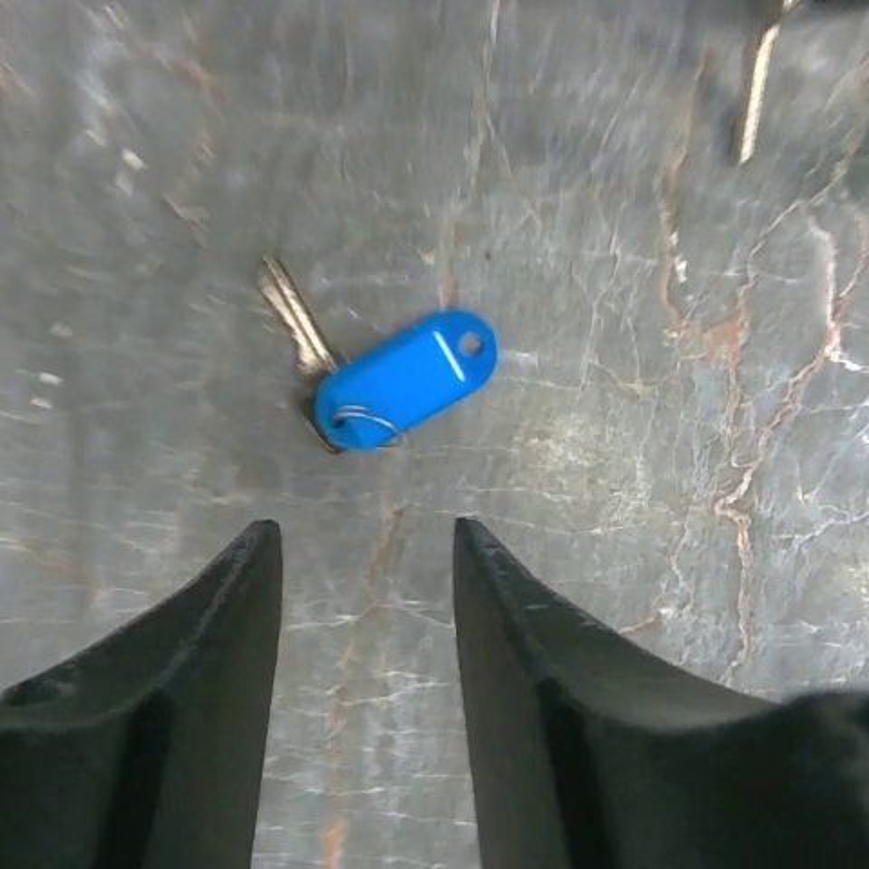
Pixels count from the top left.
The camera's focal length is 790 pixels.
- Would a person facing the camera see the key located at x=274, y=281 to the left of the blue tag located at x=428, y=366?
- no
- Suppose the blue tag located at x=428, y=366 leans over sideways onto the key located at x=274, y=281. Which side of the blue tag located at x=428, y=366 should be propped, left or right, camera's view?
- left
